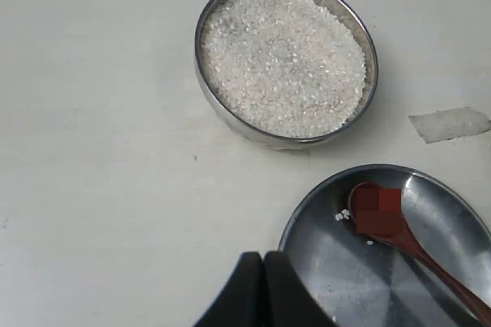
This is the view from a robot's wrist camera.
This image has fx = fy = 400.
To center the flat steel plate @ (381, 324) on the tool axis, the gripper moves 9.5 cm right and 14.7 cm down.
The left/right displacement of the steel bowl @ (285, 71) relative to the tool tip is 1.9 cm right.
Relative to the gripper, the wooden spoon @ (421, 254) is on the right.
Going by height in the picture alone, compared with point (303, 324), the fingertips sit higher.
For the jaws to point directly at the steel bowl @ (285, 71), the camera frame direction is up.
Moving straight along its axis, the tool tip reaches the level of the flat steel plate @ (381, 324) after 15.3 cm.
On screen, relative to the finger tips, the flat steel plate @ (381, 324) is lower.
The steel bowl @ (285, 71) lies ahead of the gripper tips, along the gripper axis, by 19.9 cm.
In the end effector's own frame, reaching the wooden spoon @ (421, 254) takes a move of 12.9 cm right, 9.9 cm down and 17.7 cm forward.
